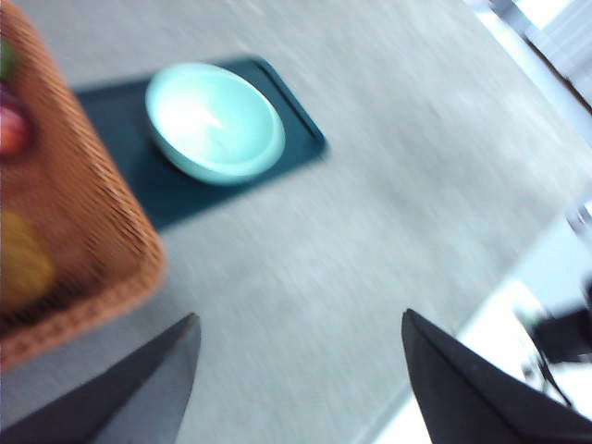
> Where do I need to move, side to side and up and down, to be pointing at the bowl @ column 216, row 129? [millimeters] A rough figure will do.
To line the gripper up with the bowl @ column 216, row 129, it should move 93 mm to the left and 7 mm up.
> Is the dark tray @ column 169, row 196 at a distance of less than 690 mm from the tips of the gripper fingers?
Yep
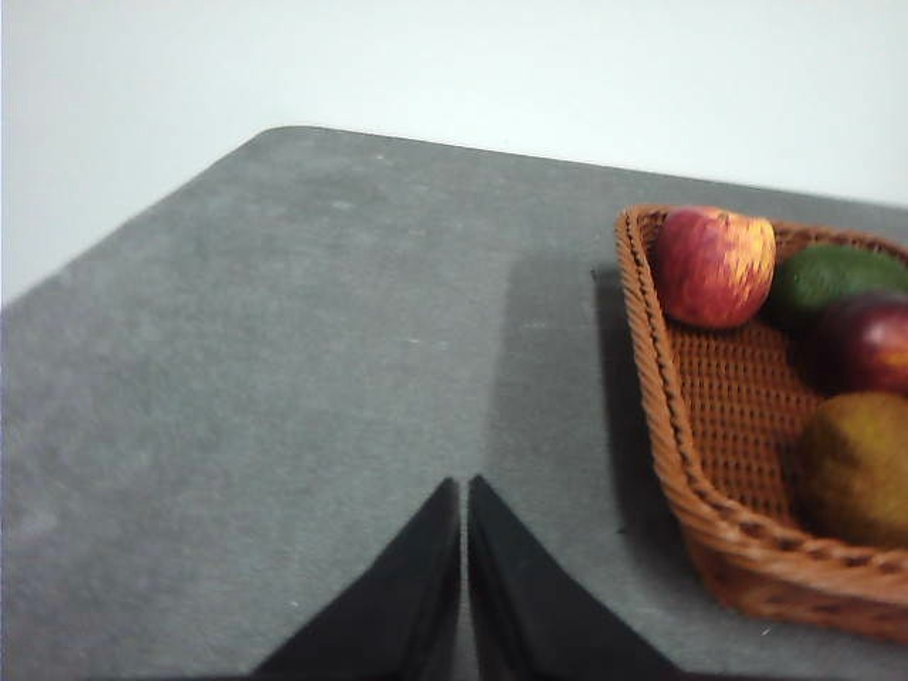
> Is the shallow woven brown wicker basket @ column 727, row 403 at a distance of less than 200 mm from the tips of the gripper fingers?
Nope
